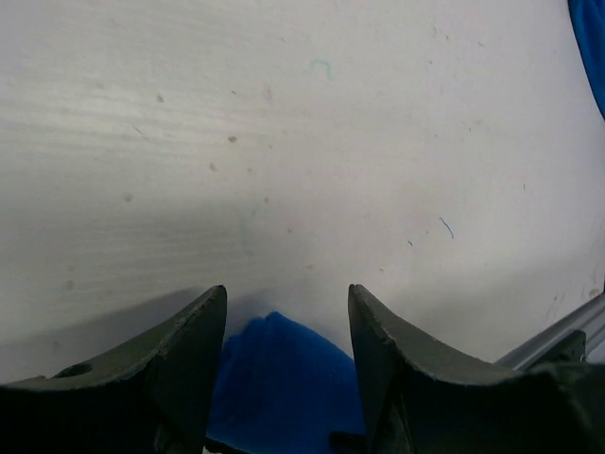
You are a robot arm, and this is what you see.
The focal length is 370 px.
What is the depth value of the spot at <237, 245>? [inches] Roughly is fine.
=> It's 7 in away.
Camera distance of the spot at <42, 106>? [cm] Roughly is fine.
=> 12 cm or so.
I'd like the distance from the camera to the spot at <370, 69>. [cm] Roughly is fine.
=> Roughly 21 cm from the viewpoint.
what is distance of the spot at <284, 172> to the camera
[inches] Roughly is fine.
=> It's roughly 7 in from the lens.
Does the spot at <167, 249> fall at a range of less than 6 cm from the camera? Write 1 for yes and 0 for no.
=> 0
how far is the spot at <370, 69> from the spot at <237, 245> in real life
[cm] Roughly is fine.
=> It's about 13 cm.
